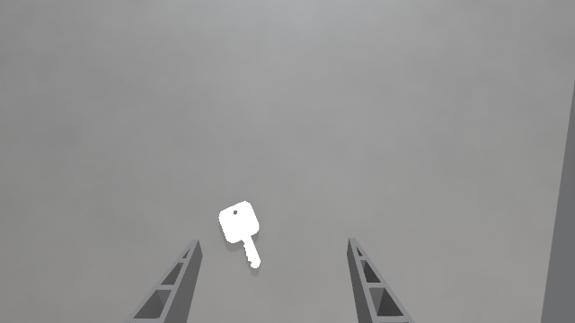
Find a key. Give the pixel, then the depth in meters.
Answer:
(242, 228), 0.218 meters

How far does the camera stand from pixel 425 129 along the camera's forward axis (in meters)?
0.24

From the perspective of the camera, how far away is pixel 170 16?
283 millimetres

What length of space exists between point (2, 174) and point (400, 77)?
13.50 inches

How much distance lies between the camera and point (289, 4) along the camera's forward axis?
0.28 meters

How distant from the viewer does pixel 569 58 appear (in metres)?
0.25

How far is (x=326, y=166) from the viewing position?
233mm

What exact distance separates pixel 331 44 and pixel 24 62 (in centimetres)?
28.5

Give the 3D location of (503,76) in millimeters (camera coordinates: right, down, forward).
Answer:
(184, -72, 250)

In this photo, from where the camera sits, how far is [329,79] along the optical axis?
0.26m

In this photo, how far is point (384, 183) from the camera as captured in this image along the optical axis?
0.745 ft

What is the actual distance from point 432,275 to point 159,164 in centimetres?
22.3

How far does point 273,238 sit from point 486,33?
25.9 cm

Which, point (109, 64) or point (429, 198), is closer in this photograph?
point (429, 198)

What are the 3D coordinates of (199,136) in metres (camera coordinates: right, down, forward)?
(-0.074, -0.021, 0.245)

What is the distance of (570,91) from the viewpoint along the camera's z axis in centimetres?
24.3

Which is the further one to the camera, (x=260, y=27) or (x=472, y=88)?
(x=260, y=27)

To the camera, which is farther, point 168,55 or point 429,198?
point 168,55
